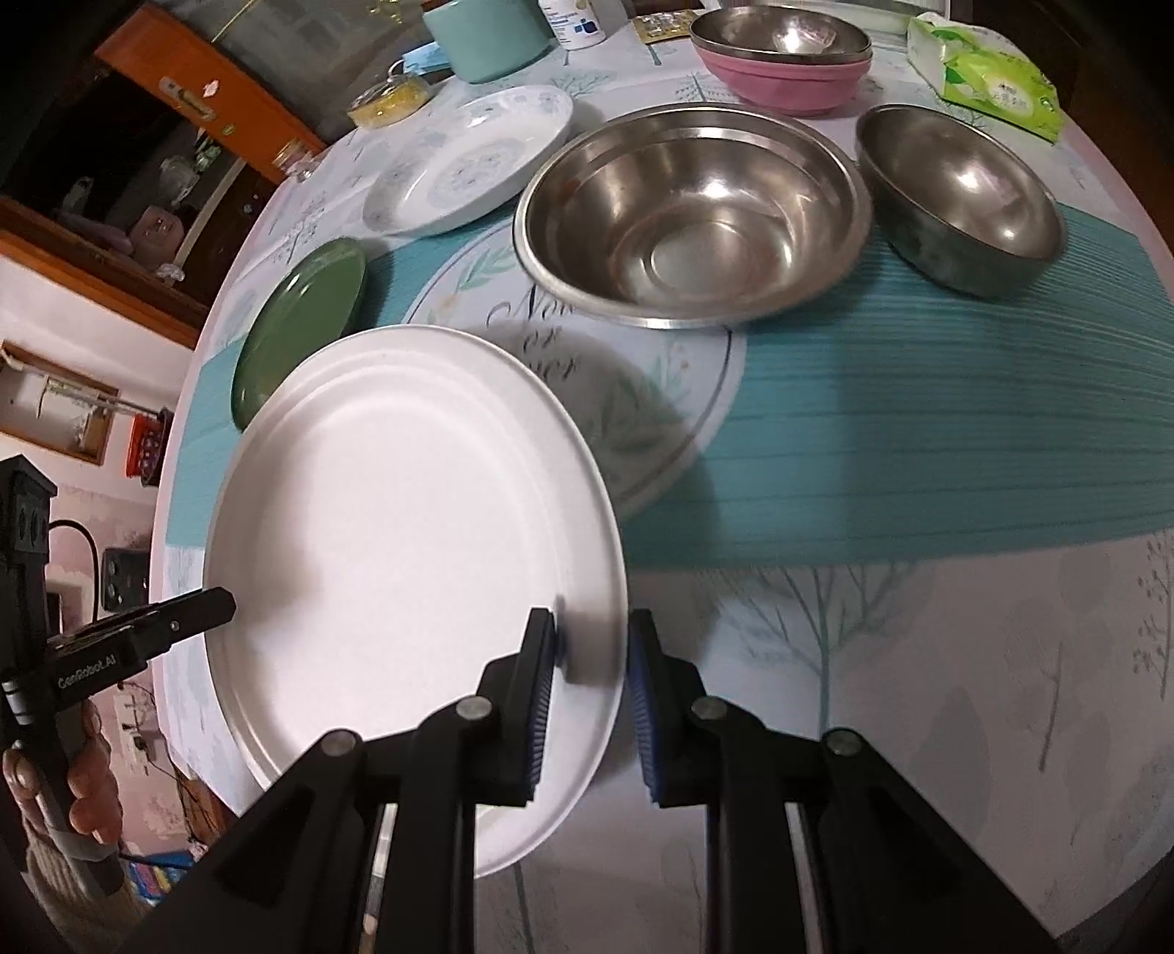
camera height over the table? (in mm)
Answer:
Around 171 millimeters
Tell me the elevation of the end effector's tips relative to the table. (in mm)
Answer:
Around 44 millimeters
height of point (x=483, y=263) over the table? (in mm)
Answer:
Around 0 millimeters
